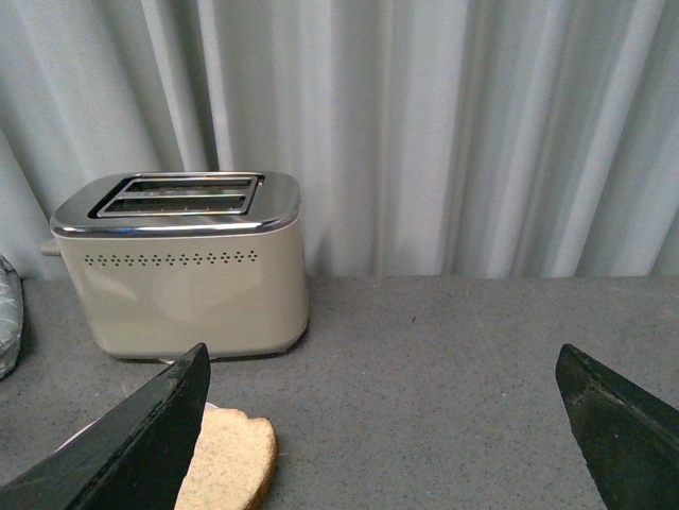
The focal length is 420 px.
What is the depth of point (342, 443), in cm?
39.8
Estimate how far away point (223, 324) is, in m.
0.457
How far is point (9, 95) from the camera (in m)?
0.544
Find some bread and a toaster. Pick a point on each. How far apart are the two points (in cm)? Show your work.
Bread: at (229, 475), depth ≈ 34.1 cm
Toaster: at (180, 260), depth ≈ 41.3 cm
Difference across the image ≈ 18.6 cm
Depth difference = 41.3 - 34.1 = 7.2 cm
Distance = sqrt(difference across the image^2 + depth difference^2) = sqrt(18.6^2 + 7.2^2) = 19.9 cm
